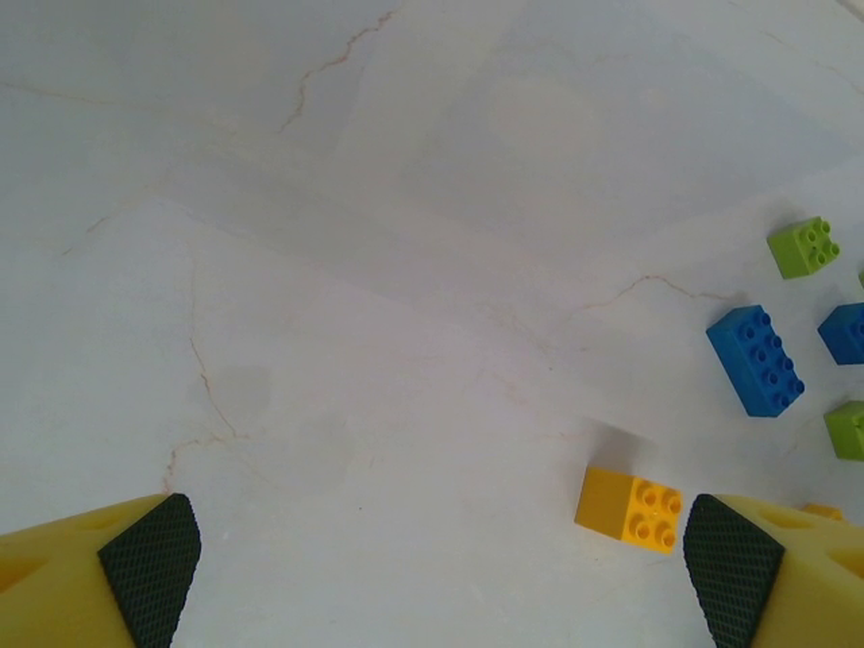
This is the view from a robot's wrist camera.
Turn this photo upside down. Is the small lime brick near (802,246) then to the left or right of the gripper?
left
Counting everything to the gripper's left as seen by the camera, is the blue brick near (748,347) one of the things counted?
no
